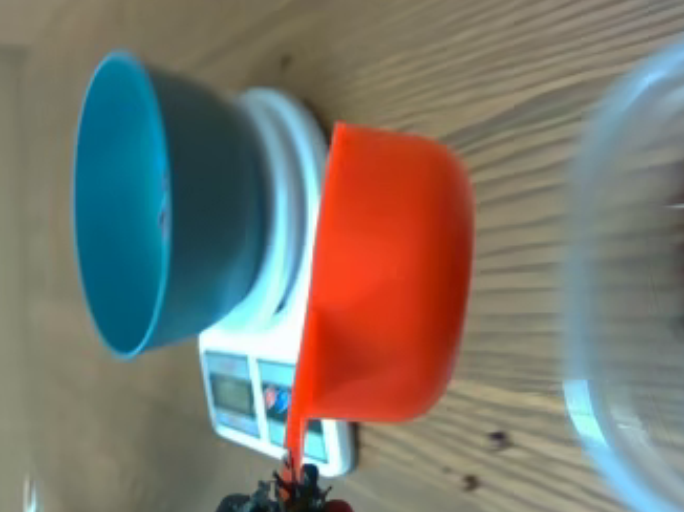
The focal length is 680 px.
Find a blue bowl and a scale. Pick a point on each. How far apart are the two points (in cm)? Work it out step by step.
Blue bowl: at (189, 263), depth ≈ 32.3 cm
Scale: at (250, 343), depth ≈ 41.7 cm
Offset in the image plane ≈ 5.0 cm
Depth offset = 41.7 - 32.3 = 9.4 cm
Total distance = √(offset in the image plane² + depth offset²) = √(5.0² + 9.4²) = 10.6 cm
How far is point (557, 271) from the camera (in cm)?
26.0
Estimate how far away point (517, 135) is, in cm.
27.2
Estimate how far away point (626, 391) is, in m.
0.169
